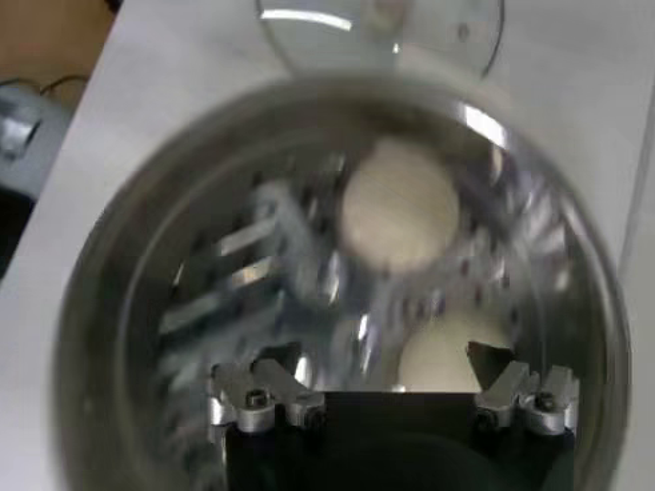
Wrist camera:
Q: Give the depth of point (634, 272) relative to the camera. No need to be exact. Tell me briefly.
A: 470 mm or so.
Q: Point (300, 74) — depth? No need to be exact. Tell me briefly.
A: I'd estimate 461 mm.
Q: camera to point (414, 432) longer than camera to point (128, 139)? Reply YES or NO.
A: NO
